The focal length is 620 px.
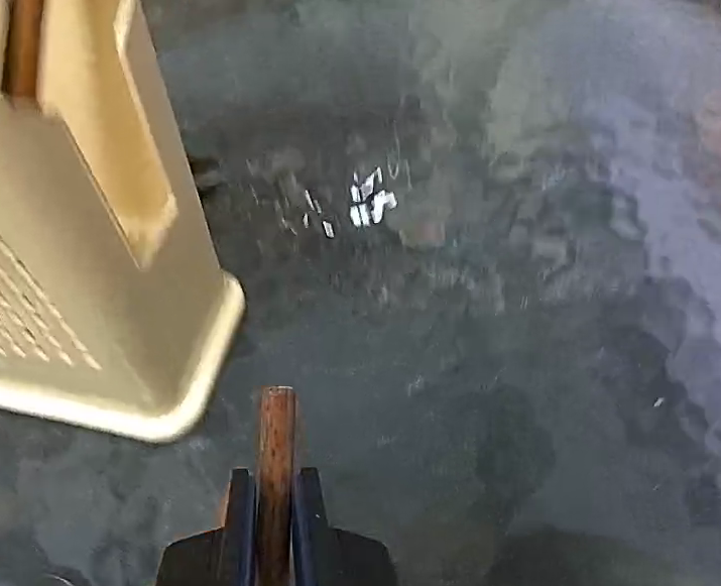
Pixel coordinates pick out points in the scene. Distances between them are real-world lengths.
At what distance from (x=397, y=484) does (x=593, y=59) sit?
0.239 m

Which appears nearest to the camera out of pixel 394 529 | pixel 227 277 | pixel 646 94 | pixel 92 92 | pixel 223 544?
pixel 223 544

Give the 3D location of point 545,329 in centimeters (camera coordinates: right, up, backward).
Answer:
(5.6, -1.0, -18.2)

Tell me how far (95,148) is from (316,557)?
0.095m

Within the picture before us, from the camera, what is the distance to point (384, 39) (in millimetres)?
316

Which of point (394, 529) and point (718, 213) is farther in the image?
point (718, 213)

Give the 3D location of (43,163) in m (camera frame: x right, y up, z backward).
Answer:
(-0.061, 0.026, -0.108)

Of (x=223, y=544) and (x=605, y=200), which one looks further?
(x=605, y=200)

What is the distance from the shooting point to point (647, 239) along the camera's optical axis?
201 mm

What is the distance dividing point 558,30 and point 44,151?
289 mm

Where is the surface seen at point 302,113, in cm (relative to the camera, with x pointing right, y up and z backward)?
(-2.5, 8.2, -27.5)

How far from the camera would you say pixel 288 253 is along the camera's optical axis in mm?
215

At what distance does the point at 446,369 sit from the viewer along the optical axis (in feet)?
0.579

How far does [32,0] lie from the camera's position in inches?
3.79

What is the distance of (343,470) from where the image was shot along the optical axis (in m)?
0.159

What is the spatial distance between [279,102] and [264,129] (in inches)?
0.89

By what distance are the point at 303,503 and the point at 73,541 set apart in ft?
0.279

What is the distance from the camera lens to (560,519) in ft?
0.470

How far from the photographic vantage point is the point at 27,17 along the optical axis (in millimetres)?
96

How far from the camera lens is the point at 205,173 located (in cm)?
25.4

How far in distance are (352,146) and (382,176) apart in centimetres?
2.5

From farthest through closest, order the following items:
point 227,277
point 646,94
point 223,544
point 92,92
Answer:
point 646,94
point 227,277
point 92,92
point 223,544
